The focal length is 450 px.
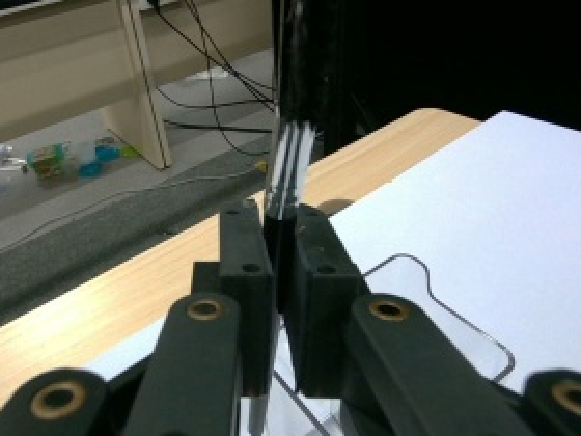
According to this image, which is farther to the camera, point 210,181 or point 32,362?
point 210,181

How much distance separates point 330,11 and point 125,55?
1564 mm

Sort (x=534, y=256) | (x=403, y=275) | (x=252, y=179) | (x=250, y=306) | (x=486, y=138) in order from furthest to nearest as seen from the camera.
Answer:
(x=252, y=179), (x=486, y=138), (x=534, y=256), (x=403, y=275), (x=250, y=306)

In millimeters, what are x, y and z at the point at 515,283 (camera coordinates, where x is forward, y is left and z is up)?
(338, -156, -46)

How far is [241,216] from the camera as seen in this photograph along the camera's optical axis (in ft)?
0.354

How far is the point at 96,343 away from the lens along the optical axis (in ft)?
1.075

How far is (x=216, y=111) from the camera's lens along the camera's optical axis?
83.00 inches

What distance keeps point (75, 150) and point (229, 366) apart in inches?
80.83

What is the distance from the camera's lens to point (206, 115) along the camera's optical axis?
208.1 centimetres

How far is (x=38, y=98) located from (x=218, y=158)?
0.711 metres

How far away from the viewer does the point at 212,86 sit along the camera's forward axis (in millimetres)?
2219

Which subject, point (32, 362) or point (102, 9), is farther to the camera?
point (102, 9)

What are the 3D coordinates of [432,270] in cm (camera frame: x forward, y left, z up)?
(35.1, -10.4, -3.9)

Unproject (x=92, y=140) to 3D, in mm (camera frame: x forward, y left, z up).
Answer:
(1944, 901, 354)

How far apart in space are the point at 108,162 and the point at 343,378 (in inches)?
75.64

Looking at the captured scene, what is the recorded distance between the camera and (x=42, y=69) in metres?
1.291

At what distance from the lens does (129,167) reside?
179.5cm

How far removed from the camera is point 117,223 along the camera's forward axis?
59.40 inches

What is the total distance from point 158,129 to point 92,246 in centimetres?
51.1

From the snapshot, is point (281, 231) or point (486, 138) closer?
point (281, 231)

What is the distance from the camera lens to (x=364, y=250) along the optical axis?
37.0 centimetres

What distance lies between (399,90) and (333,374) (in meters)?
1.342

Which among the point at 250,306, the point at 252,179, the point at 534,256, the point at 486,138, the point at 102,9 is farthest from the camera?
the point at 252,179
